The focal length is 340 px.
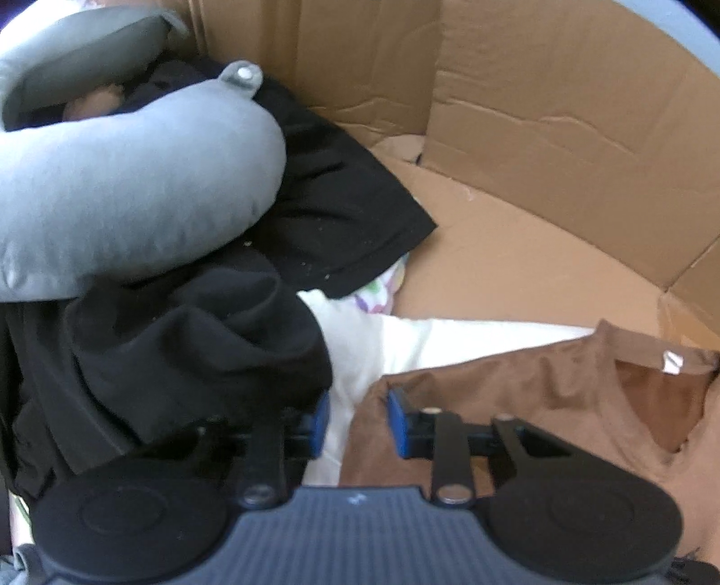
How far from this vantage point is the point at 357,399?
171 millimetres

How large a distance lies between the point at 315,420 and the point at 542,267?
0.819 feet

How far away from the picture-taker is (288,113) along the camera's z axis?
218 millimetres

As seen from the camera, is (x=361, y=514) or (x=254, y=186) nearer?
(x=361, y=514)

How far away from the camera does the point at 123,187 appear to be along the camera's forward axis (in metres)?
0.098

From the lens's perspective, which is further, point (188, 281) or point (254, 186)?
point (254, 186)

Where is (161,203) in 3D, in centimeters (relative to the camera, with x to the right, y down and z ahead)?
(-8.0, -4.5, 11.2)

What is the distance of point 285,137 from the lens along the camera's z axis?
217mm

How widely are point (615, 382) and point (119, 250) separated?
304 millimetres

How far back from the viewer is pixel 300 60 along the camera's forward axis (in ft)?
0.733

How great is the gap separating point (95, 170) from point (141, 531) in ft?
0.402

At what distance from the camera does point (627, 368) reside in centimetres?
19.6

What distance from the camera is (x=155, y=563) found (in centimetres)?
3.4

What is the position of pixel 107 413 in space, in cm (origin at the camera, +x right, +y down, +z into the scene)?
(-10.4, 4.1, 10.4)

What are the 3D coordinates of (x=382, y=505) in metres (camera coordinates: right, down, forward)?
(0.004, 0.035, 0.055)

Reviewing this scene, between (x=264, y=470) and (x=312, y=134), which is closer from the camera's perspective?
(x=264, y=470)

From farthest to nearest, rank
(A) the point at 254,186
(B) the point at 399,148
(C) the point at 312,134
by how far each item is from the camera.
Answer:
(B) the point at 399,148 > (C) the point at 312,134 > (A) the point at 254,186

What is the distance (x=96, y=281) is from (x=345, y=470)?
146 millimetres

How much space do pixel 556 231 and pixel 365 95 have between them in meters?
0.221

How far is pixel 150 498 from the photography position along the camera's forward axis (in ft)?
0.161

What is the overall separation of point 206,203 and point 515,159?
249mm

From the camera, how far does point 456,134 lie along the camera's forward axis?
0.252m

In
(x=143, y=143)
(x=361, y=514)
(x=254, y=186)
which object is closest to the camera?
(x=361, y=514)
